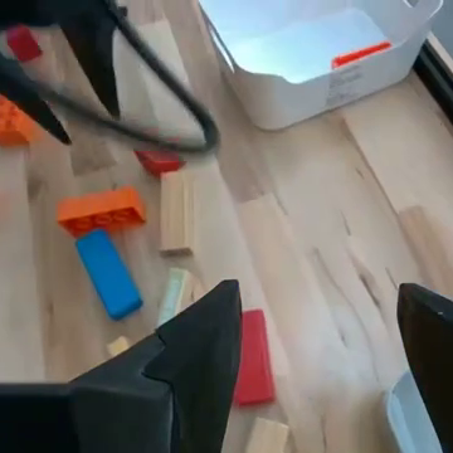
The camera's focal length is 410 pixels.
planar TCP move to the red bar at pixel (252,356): Left 0.034 m, then down 0.126 m
